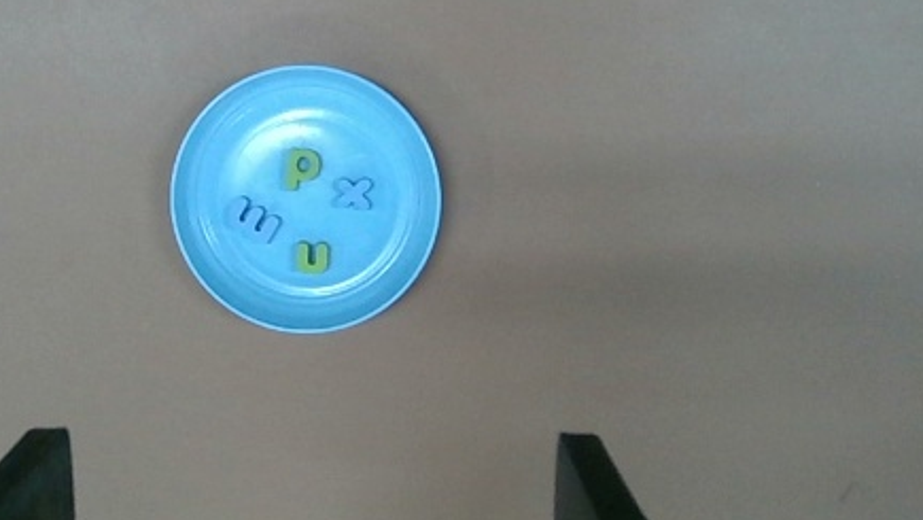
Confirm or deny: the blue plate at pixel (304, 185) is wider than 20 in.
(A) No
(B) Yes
(A)
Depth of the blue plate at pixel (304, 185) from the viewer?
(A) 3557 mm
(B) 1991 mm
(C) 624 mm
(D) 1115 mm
(C)
